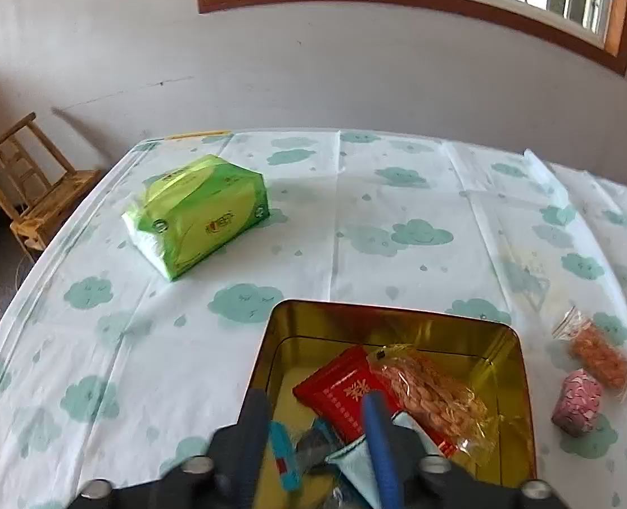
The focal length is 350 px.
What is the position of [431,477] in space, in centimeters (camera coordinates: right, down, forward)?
(2.7, 5.0, 6.3)

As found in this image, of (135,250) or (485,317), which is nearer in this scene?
(485,317)

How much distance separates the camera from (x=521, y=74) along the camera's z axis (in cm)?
94.2

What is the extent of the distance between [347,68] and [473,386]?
1093 mm

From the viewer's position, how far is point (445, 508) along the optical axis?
0.053 m

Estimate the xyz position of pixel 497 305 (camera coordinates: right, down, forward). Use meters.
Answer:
(0.171, 0.042, 0.288)

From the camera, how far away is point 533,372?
0.776ft

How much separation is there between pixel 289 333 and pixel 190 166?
21.2 cm

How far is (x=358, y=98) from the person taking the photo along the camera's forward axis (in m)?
1.112

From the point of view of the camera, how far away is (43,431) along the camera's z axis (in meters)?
0.200

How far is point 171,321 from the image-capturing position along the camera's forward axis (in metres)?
0.284

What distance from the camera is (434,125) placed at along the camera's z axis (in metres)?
1.137

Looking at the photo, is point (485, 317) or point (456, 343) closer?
point (456, 343)

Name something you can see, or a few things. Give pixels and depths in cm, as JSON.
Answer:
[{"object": "wooden chair", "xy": [30, 186], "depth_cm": 110.0}, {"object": "pale blue wrapper", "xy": [356, 463], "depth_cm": 16.8}, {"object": "red packet", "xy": [346, 391], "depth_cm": 22.0}, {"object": "green tissue pack", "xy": [198, 214], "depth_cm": 31.7}]

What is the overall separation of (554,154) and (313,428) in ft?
4.678

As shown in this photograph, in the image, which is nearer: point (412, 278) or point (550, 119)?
point (412, 278)

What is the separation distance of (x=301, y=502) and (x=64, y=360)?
0.249 m

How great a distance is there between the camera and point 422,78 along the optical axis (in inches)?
40.66
